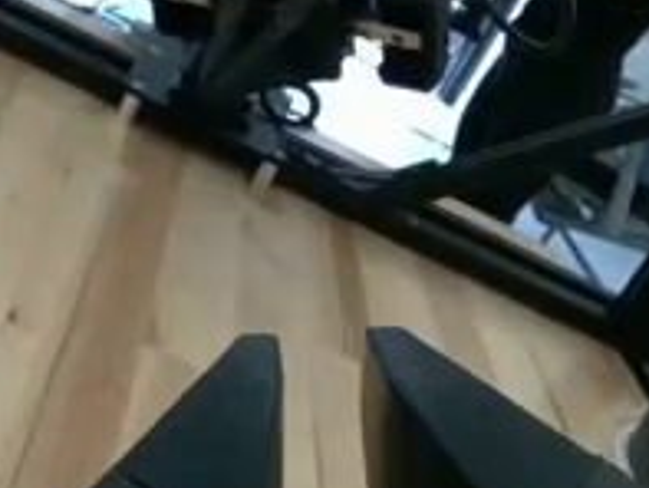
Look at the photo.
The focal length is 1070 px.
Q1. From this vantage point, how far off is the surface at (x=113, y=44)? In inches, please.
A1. 32.0 inches.

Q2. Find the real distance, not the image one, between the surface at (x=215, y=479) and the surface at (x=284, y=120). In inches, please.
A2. 29.3 inches.

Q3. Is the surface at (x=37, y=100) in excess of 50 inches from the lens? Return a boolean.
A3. False

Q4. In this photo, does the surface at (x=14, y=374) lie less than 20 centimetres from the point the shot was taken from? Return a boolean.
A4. False

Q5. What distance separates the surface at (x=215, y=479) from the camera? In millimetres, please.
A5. 72 millimetres.

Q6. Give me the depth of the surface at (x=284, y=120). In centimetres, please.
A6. 80.9 centimetres.

